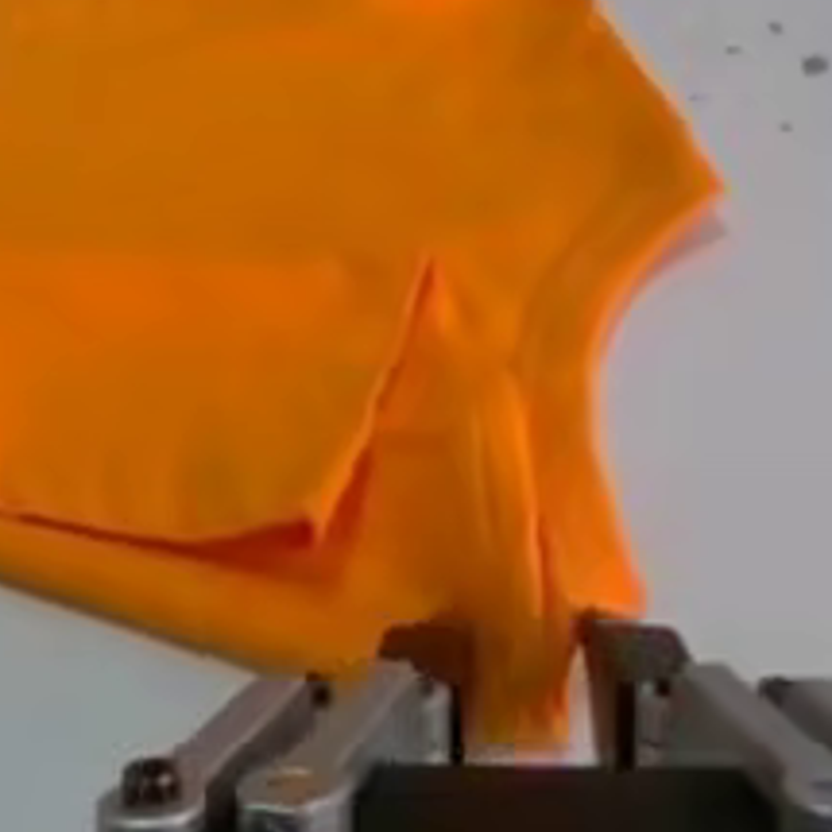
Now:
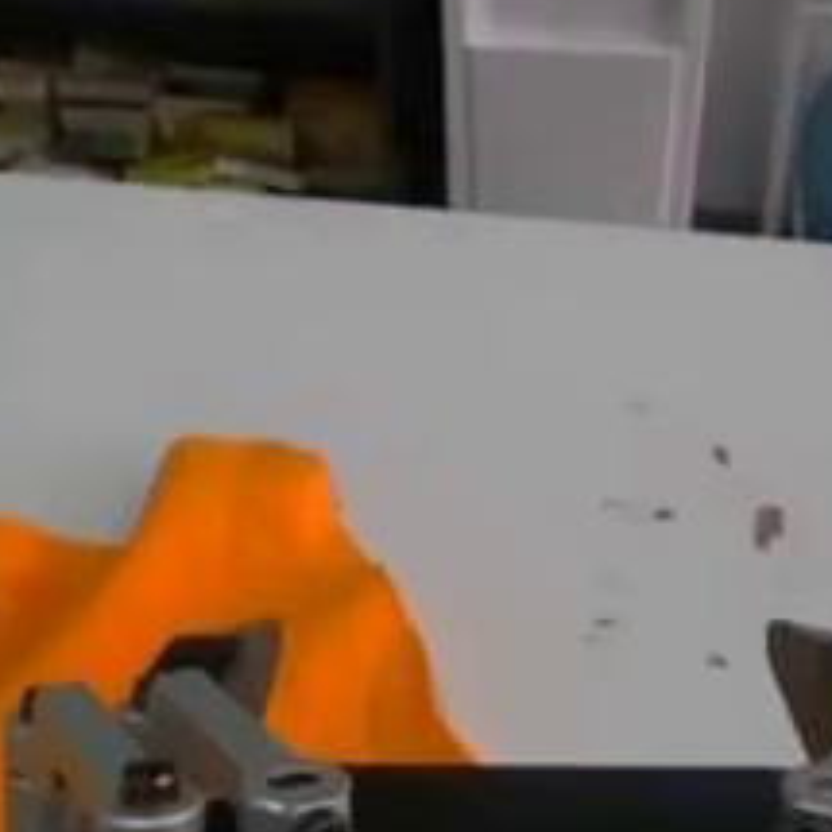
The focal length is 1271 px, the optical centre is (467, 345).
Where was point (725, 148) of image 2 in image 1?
hidden
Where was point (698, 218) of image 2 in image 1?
hidden
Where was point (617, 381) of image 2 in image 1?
out of view
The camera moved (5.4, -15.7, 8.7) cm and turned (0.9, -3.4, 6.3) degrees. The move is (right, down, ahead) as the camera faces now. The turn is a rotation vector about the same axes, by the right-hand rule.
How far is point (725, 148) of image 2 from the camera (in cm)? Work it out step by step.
In image 1: hidden, so can't triangulate
Estimated depth ≈ 186.4 cm
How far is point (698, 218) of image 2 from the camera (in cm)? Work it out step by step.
In image 1: hidden, so can't triangulate
Estimated depth ≈ 193.7 cm
